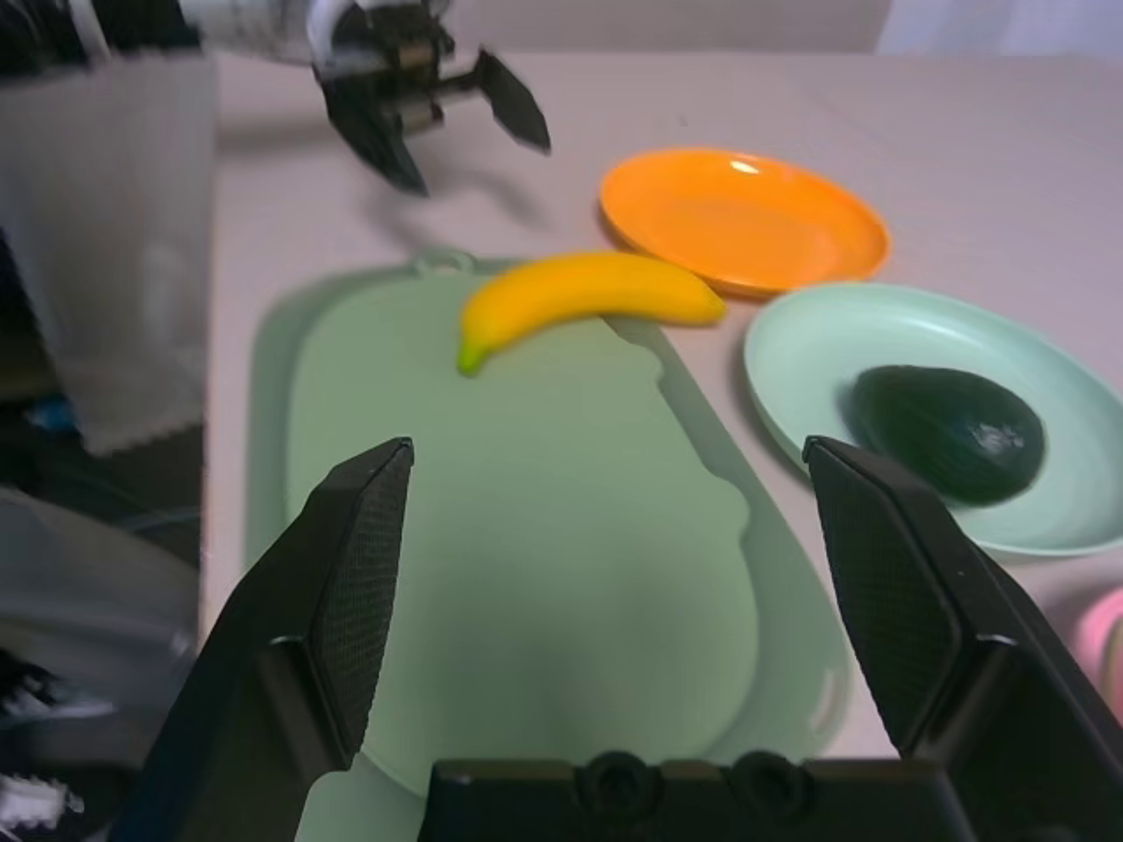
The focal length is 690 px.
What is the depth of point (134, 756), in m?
0.791
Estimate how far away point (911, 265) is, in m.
0.471
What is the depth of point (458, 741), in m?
0.216
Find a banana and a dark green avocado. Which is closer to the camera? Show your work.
Banana: pixel (567, 288), depth: about 37.0 cm
Dark green avocado: pixel (960, 430), depth: about 28.1 cm
Compare the depths: 28.1 < 37.0
Closer to the camera: dark green avocado
